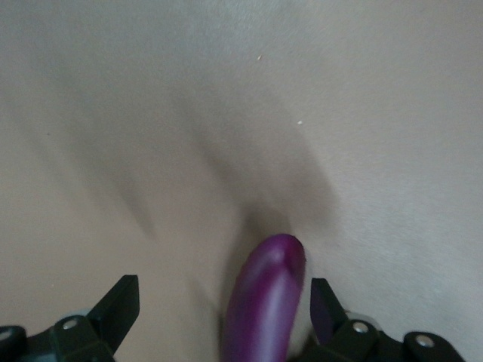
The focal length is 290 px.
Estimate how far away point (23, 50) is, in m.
0.188
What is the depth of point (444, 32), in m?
0.145
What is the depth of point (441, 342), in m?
0.094
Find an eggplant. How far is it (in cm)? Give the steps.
Position in the image: (269, 284)
Opposite edges: (231, 292), (296, 307)
Size in pixels = √((296 - 231)² + (307 - 292)²) = 67 px
Physical size ≈ 3.8 cm
Depth = focal length · physical size / size in pixels = 290 · 3.8 / 67 = 16.4 cm
